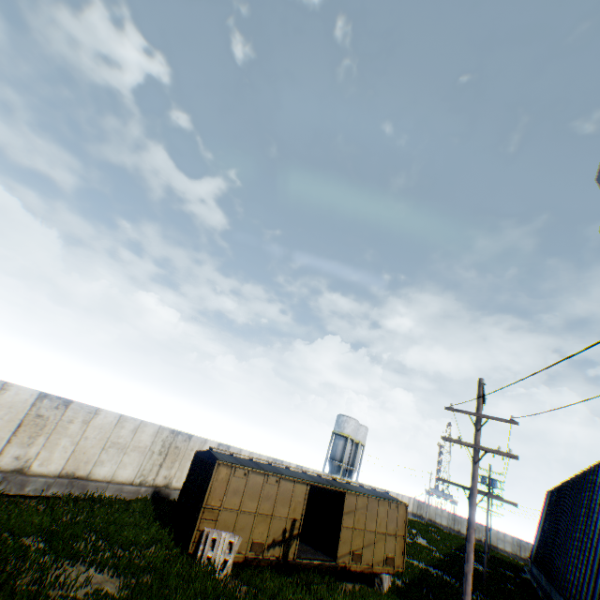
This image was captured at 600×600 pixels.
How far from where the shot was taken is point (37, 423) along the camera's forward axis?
1220 centimetres

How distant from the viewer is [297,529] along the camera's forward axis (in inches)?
560

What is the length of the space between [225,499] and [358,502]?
785cm

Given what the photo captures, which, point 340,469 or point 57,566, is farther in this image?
point 340,469

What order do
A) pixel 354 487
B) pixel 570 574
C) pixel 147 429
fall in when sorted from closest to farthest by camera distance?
1. pixel 147 429
2. pixel 354 487
3. pixel 570 574

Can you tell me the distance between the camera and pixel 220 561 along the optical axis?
11648 millimetres

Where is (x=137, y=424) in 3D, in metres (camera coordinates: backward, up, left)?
(-15.54, -6.43, 8.43)

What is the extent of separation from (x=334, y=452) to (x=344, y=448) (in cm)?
191

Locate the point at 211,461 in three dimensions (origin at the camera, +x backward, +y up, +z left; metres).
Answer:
(-13.62, -7.34, 4.02)

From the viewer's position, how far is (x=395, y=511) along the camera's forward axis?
58.3 feet

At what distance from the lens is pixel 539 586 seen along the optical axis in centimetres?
3159

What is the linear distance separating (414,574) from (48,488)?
2224 cm

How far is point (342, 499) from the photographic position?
64.3 ft

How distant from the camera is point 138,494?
15.7 m

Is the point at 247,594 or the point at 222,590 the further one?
the point at 247,594

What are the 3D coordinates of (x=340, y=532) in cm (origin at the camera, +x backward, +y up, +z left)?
(-1540, -1191, -209)

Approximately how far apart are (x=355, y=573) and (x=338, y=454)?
36115 millimetres

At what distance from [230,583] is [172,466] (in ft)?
25.3

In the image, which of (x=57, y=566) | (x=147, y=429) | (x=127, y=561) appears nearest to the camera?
(x=57, y=566)

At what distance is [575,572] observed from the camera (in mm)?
20625

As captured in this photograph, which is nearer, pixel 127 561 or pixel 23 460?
pixel 127 561

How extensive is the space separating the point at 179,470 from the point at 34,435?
8.07m

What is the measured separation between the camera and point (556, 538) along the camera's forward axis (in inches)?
1158
